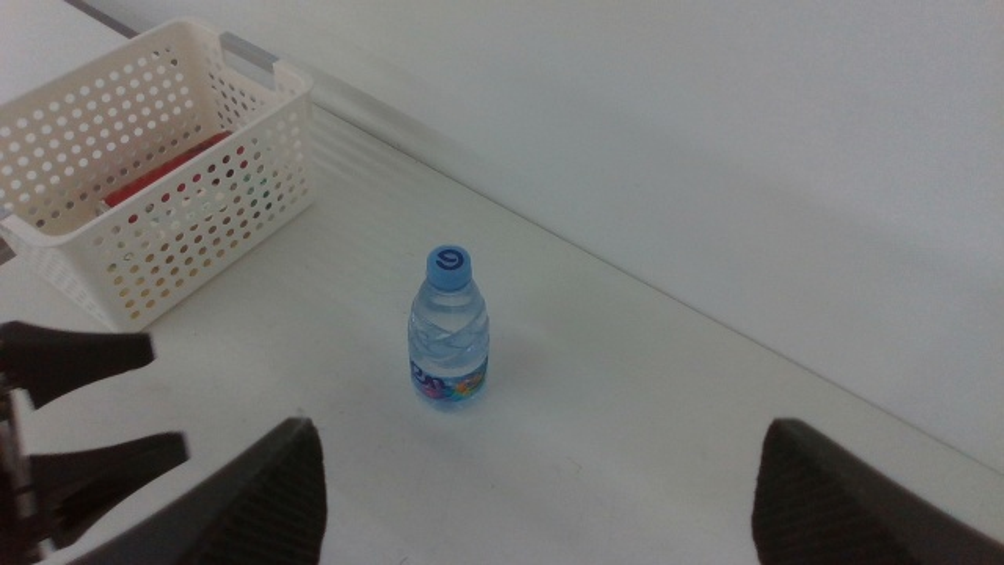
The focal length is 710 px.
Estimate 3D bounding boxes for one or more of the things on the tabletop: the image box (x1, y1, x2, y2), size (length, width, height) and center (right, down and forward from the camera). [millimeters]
- clear plastic water bottle: [408, 245, 489, 403], [60, 35, 173], [-42, 50, 543] mm

